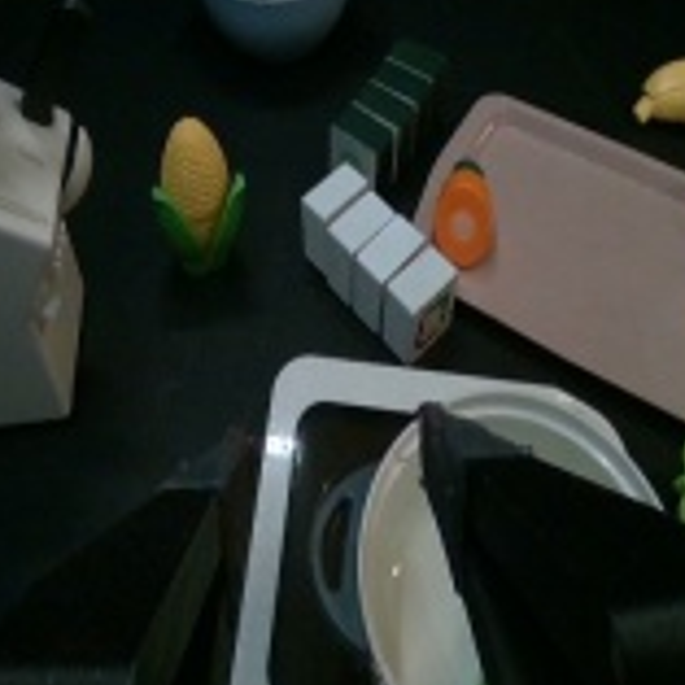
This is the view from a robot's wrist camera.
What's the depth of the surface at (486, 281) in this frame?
0.459 meters

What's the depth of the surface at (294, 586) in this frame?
0.324 meters

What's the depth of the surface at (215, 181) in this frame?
0.406 meters

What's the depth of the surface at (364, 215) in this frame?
0.424 meters

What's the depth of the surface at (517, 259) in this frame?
0.471 meters

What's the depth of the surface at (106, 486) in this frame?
0.382 meters

